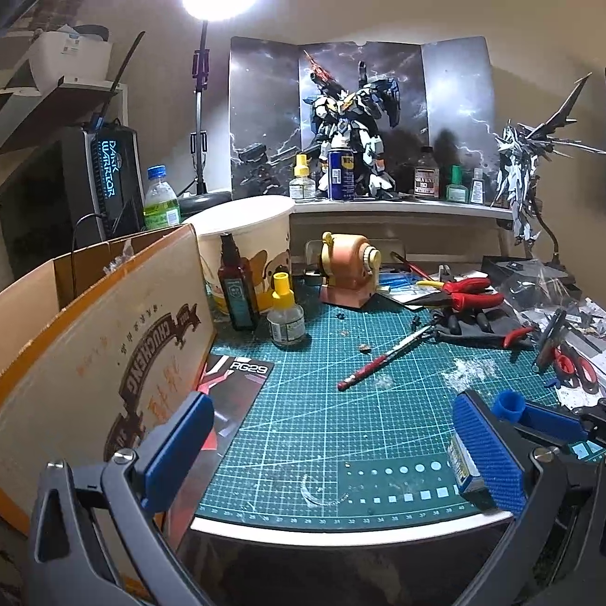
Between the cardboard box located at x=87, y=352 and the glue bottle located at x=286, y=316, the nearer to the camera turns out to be the cardboard box.
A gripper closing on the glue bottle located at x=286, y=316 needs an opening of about 4.1 centimeters.
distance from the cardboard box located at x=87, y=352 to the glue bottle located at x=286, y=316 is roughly 23.9 centimeters
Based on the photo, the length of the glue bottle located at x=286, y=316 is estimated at 9.2 centimeters.
